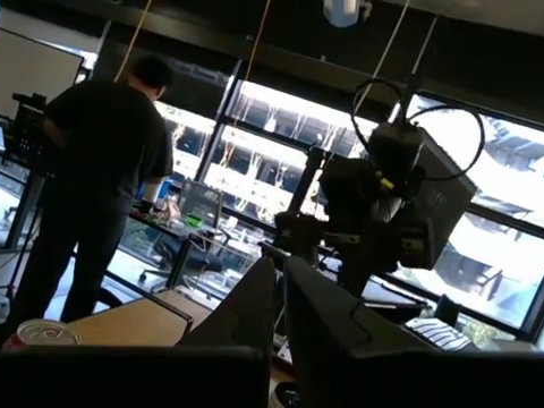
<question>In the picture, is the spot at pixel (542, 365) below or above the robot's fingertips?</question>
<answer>below</answer>
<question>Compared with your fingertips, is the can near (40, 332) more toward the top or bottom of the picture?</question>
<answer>bottom</answer>
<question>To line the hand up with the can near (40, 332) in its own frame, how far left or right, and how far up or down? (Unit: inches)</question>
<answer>left 7.6 / down 6.4</answer>
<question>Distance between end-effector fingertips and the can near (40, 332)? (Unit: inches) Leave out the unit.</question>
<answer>12.1</answer>
